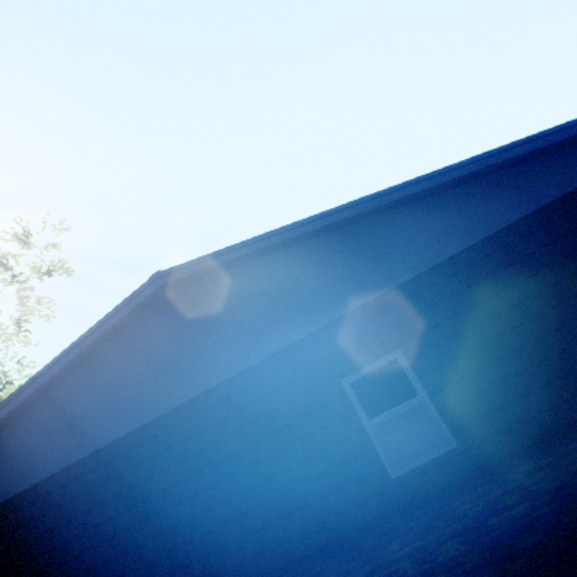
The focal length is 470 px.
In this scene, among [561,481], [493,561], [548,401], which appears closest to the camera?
[493,561]

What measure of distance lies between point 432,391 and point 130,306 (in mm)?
5264

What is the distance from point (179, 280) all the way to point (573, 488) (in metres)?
6.36

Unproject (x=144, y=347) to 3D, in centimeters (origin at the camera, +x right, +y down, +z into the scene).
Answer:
(-265, 110, 847)

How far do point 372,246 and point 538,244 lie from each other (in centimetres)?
251

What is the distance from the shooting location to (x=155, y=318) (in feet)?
28.3

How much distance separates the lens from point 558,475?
16.4 ft

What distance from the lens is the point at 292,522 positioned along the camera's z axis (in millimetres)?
6711

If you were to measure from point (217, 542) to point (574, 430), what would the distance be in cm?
529

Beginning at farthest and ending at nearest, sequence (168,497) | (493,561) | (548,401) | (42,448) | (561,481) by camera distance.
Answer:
1. (42,448)
2. (168,497)
3. (548,401)
4. (561,481)
5. (493,561)

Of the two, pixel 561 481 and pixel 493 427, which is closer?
pixel 561 481

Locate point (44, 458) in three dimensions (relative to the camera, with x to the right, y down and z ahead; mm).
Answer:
(-4411, 3079, 8185)

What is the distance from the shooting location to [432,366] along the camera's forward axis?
276 inches

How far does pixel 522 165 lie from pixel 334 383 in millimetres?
4710

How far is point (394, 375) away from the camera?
11838 millimetres

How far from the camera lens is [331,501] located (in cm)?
668

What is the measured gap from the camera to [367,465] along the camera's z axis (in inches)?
265

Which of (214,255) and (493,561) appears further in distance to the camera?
(214,255)

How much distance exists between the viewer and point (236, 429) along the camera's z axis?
7.45 metres

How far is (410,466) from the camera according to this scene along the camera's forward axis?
6.57 m

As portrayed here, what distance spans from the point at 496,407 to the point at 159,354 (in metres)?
5.56

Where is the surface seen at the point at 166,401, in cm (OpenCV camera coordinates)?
(-212, 197, 795)

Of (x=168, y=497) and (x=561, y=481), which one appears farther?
(x=168, y=497)
